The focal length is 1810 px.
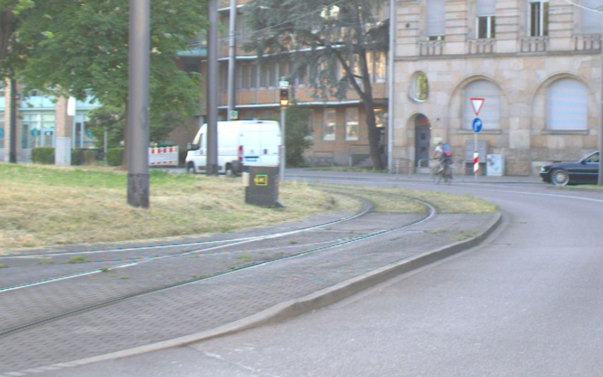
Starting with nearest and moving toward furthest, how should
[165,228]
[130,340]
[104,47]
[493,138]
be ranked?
[130,340] → [165,228] → [104,47] → [493,138]

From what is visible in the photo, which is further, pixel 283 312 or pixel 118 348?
pixel 283 312

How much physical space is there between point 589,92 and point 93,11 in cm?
2959

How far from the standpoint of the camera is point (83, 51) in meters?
57.1

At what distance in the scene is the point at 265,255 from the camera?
2515 cm

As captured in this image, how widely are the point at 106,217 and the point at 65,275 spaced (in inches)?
286

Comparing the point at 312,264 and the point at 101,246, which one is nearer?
the point at 312,264

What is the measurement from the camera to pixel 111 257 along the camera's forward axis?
24.3 m

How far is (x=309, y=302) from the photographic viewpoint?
56.0 ft

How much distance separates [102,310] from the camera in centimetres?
1679

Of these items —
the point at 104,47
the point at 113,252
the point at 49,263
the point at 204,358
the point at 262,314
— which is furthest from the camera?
the point at 104,47

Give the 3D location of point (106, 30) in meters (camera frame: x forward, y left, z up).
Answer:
(59.12, 6.39, 5.13)

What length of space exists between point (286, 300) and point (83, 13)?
134 ft

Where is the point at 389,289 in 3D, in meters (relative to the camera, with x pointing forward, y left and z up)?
(19.80, -0.96, -1.09)

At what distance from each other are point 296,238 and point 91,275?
8955mm

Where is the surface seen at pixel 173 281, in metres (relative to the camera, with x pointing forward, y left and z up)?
(20.29, 1.43, -1.04)

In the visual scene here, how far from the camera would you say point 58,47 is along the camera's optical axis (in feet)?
184

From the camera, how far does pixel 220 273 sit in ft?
70.9

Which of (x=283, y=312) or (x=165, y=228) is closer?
(x=283, y=312)

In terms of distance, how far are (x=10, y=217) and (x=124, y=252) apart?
267 centimetres

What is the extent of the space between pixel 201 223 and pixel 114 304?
12495mm

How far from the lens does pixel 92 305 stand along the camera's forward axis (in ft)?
56.4

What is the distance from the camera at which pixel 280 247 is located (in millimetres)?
27454
